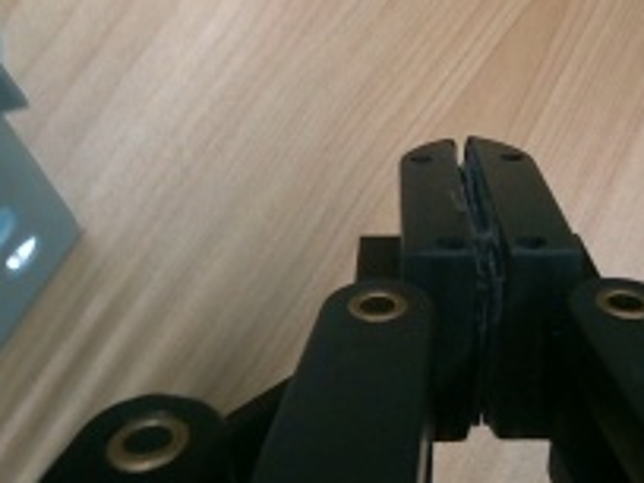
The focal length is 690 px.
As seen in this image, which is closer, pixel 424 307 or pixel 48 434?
pixel 424 307

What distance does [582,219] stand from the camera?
0.571 feet

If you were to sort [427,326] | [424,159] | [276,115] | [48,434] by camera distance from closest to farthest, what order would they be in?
[427,326] < [424,159] < [48,434] < [276,115]

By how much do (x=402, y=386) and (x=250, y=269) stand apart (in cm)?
10.5

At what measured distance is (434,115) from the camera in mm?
182

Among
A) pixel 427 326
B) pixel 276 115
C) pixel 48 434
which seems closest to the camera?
pixel 427 326

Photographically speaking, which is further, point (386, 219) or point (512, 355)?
point (386, 219)

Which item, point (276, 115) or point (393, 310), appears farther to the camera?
point (276, 115)

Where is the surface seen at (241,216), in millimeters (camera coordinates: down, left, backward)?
(-6, 19, -171)

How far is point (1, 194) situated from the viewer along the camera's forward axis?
125 mm

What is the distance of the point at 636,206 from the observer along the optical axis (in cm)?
17.6

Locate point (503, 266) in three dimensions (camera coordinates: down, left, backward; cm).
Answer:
(0.3, -2.3, -8.4)

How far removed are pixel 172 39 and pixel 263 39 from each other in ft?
0.078

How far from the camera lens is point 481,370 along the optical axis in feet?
0.285

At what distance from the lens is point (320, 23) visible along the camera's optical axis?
0.189 m

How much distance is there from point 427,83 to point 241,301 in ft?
0.252

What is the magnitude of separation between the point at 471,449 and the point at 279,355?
0.049 meters

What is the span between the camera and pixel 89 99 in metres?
0.179

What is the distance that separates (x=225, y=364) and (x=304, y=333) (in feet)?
0.062

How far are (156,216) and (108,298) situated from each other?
2.2 centimetres

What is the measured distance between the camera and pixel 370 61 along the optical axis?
0.610ft

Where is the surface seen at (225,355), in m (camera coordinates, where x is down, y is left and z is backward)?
(0.026, 0.021, -0.161)

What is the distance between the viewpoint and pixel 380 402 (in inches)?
2.52
